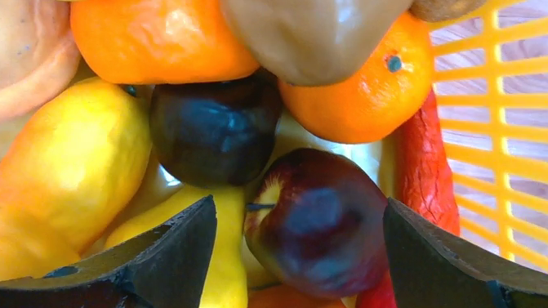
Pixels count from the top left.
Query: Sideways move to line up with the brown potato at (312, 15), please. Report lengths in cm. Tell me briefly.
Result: For the brown potato at (312, 15): 0.4 cm to the right.
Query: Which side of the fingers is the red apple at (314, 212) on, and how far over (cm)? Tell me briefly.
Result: 0.7 cm to the right or so.
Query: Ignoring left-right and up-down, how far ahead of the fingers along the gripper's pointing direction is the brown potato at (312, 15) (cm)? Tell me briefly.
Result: About 0.9 cm.
